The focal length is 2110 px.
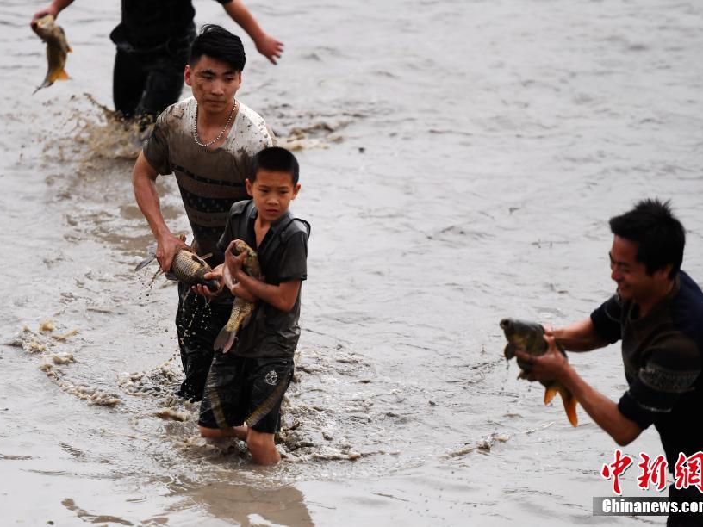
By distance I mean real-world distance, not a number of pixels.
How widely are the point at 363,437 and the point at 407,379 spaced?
133cm

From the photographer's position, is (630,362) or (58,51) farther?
(58,51)

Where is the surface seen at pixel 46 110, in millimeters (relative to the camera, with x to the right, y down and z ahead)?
(-2862, -1437, 19795)

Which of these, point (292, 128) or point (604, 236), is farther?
point (292, 128)

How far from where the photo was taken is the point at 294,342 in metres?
9.42

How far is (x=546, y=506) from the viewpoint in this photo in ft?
30.2

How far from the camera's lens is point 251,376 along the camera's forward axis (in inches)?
375

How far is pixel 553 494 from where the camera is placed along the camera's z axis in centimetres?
945

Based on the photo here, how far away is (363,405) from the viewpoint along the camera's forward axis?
11.4 metres

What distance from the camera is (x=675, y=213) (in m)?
16.8

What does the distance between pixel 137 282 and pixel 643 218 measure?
23.7 ft

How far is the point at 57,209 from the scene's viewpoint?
53.1 feet

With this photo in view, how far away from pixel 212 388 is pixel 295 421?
1.23 meters

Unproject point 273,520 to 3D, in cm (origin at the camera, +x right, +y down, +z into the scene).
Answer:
(-32, 106, 866)

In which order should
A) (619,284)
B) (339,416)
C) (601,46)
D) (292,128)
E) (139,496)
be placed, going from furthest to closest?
(601,46) > (292,128) > (339,416) > (139,496) > (619,284)

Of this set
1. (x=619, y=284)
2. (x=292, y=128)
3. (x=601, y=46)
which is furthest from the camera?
(x=601, y=46)

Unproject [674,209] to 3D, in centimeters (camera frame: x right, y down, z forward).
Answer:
(258, -43, 1685)

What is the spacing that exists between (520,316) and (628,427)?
242 inches

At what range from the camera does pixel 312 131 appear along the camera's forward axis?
19.9m

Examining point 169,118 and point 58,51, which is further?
point 58,51

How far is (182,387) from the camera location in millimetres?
11062

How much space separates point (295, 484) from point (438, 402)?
2.14 m

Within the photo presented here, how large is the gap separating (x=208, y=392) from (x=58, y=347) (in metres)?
2.48
